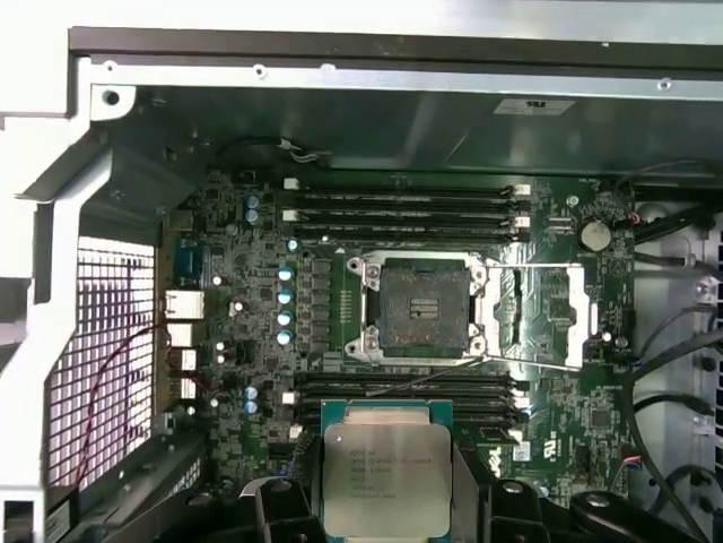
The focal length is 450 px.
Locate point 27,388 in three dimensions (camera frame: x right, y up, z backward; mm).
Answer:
(-110, -37, -146)

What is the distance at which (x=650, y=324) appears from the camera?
1.038 feet

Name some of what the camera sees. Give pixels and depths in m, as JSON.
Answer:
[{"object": "cpu", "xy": [388, 481], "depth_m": 0.150}, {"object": "motherboard", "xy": [237, 341], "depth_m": 0.298}, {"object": "socket", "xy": [424, 309], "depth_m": 0.297}]

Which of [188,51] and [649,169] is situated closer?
[188,51]

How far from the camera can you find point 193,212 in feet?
0.91

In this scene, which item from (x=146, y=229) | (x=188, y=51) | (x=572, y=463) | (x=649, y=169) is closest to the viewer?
(x=188, y=51)

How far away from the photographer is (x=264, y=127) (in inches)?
9.03

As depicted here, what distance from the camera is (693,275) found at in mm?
317

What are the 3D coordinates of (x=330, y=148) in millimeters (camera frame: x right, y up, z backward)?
(-17, 74, -257)

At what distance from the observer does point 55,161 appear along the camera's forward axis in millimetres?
151

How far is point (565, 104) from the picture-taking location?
0.19m

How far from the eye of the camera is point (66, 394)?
0.571 ft

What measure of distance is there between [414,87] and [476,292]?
175 millimetres

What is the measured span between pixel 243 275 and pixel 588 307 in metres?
0.21

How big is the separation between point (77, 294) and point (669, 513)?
1.216 feet

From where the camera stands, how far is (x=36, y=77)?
0.15m

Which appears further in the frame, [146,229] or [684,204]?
[684,204]

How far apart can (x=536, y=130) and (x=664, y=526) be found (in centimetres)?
17.9
